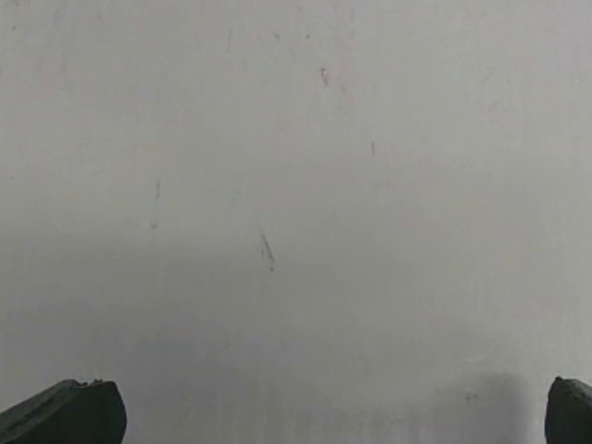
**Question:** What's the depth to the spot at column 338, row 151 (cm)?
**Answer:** 20.8 centimetres

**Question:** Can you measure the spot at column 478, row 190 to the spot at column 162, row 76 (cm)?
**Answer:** 9.3 centimetres

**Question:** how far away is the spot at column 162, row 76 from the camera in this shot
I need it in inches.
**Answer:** 8.7 inches

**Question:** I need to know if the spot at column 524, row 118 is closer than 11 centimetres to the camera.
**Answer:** Nope

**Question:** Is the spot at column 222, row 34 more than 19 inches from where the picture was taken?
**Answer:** Nope

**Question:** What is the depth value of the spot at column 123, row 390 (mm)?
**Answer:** 183 millimetres

